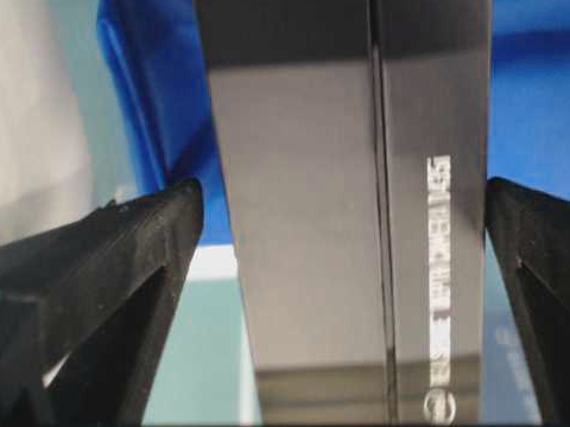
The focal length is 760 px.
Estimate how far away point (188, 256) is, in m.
0.156
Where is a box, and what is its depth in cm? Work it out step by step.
Position in the image: (344, 151)
Edges: (222, 155), (486, 155)
Size in pixels = 486 − 222 = 264 px
True size ≈ 5.1 cm
Depth = focal length × true size ÷ size in pixels = 760 × 5.1 ÷ 264 = 14.7 cm
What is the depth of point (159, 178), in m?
0.236
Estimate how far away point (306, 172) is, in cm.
14.7
